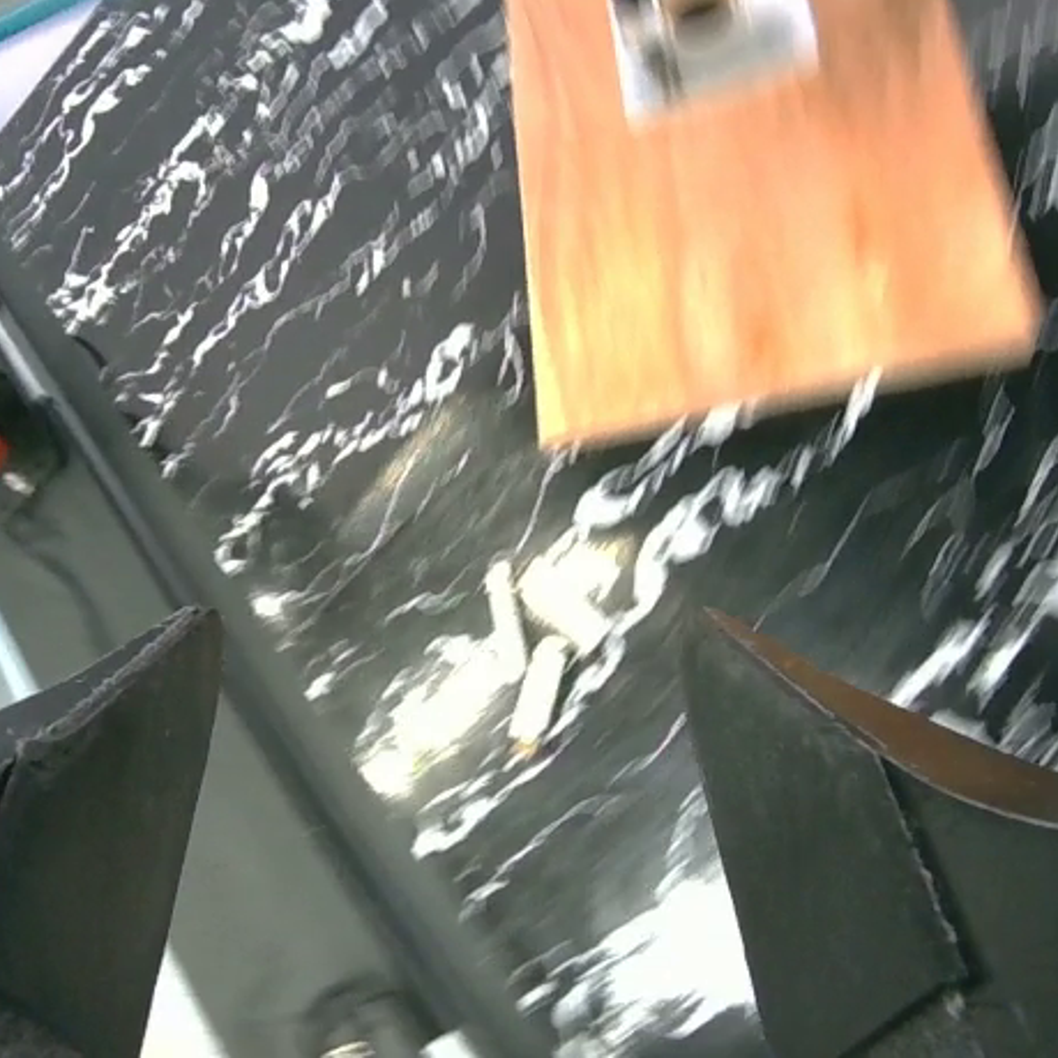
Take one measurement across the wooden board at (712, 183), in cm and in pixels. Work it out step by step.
Actual size ≈ 23.2 cm
Edges: (520, 199), (996, 161)
Size in pixels = √((996 - 520)² + (199 - 161)²) = 478 px
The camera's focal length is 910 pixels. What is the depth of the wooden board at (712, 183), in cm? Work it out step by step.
Distance = focal length · actual size / size in pixels = 910 · 23.2 / 478 = 44.2 cm
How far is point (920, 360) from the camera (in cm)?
39.2
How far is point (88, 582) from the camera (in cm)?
59.3
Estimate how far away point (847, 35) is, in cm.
44.4
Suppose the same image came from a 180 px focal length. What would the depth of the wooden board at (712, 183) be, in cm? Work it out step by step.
Distance = focal length · actual size / size in pixels = 180 · 23.2 / 478 = 8.7 cm
